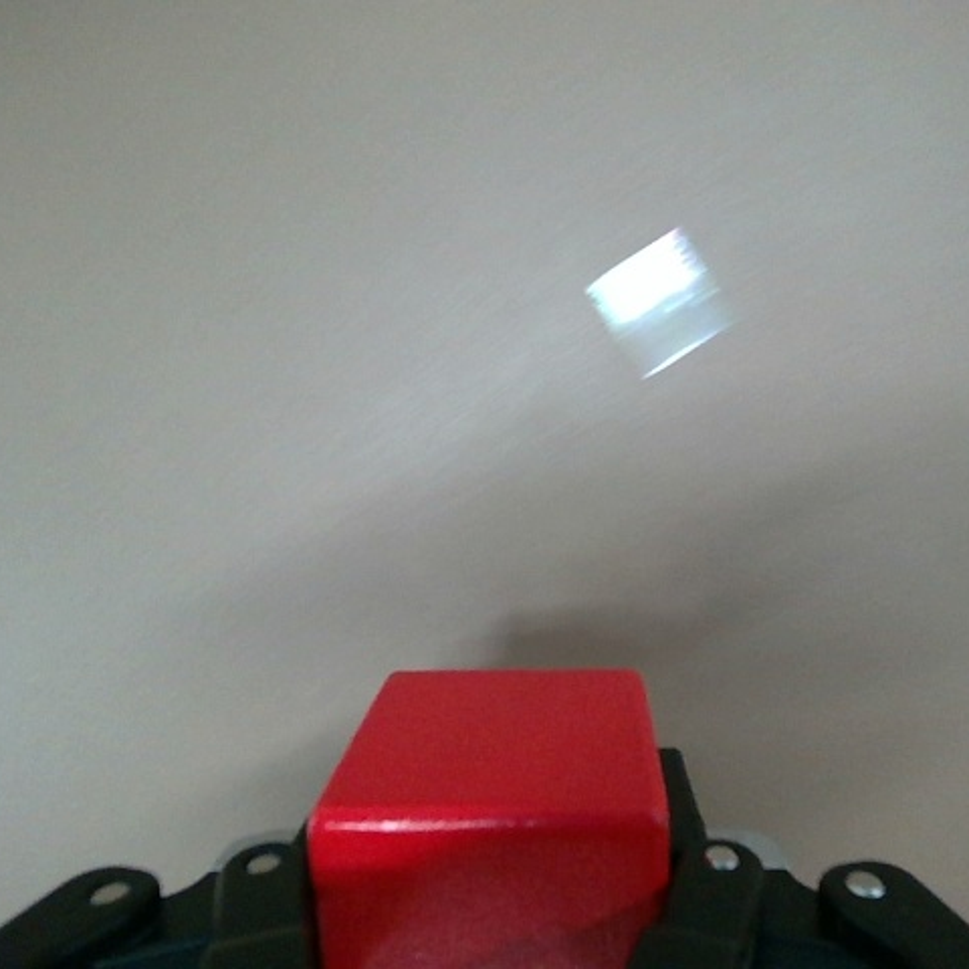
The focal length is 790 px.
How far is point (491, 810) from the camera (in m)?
0.11
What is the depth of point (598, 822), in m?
0.11
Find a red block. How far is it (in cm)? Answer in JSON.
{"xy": [489, 818], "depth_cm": 10.6}
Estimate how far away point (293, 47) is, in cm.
20.4
